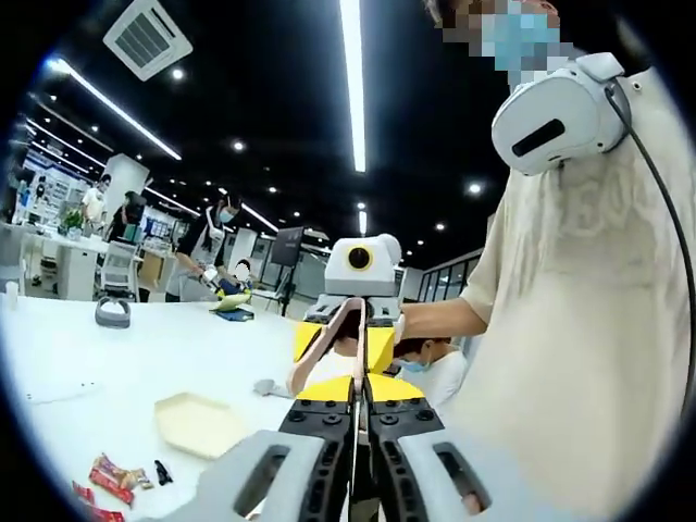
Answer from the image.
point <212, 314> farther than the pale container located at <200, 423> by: 87 cm.
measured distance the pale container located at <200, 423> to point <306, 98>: 280 cm.
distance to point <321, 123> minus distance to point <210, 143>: -52 cm.
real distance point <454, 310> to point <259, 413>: 53 cm.
